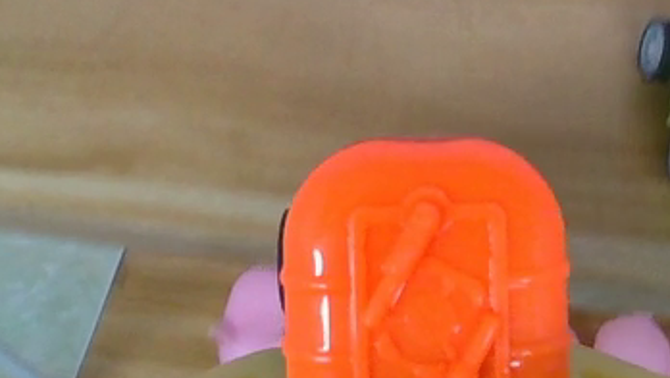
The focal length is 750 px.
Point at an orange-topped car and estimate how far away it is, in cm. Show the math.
Location: (424, 270)
Opposite edges: (288, 312), (567, 304)
Span in the image = sqrt((567 - 288)**2 + (312 - 304)**2) = 279 px
Physical span ~ 2.4 cm
Depth = focal length * physical span / span in the image = 750 * 2.4 / 279 = 6.5 cm
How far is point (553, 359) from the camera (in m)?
0.064
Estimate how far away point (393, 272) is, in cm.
6.3
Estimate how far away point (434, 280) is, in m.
0.063
